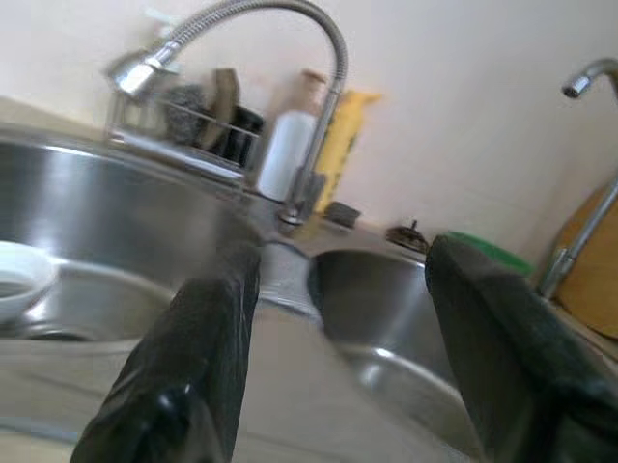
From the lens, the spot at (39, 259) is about 45.3 cm away.
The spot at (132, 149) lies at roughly 52.5 cm from the camera.
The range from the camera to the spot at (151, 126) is 53.9 cm.
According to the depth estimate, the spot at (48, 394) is 16.8 cm from the camera.
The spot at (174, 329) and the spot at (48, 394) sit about 15.2 cm from each other.
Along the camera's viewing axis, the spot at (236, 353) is 6.9 cm out.
